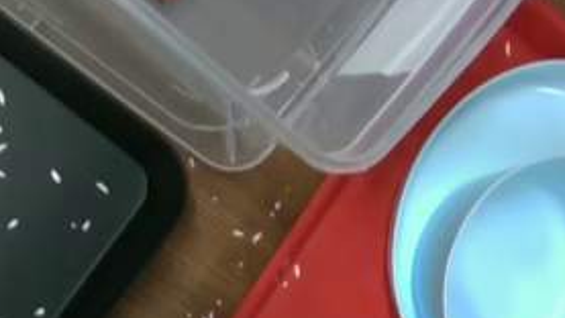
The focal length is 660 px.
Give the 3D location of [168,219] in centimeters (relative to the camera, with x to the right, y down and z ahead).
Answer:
(-5.2, 2.7, 29.4)

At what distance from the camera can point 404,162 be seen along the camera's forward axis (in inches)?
13.41

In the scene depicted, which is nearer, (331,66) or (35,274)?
(35,274)

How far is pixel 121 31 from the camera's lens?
0.962ft

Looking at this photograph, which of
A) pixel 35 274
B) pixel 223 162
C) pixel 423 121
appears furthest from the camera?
pixel 423 121

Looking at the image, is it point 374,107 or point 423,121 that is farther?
point 423,121

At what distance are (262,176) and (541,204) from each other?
0.151 meters

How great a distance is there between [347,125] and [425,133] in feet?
0.372

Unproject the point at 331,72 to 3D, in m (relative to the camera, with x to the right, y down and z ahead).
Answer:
(0.021, -0.038, 0.308)

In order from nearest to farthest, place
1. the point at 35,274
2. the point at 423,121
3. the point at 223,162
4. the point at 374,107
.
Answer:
the point at 374,107 < the point at 35,274 < the point at 223,162 < the point at 423,121

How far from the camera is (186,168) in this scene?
30.5 cm

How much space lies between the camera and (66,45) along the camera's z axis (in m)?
0.285

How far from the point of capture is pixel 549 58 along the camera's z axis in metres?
0.369

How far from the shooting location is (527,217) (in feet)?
1.187

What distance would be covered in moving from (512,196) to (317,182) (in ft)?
0.346

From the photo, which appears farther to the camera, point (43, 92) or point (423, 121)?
point (423, 121)

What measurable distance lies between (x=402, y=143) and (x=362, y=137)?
0.117 metres

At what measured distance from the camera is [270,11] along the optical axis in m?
0.317

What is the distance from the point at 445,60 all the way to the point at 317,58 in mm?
98

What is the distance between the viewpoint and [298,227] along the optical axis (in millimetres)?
314

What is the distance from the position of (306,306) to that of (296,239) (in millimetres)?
36

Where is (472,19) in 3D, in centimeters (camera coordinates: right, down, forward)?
(6.2, -4.6, 23.7)

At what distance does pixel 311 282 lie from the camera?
1.064 ft
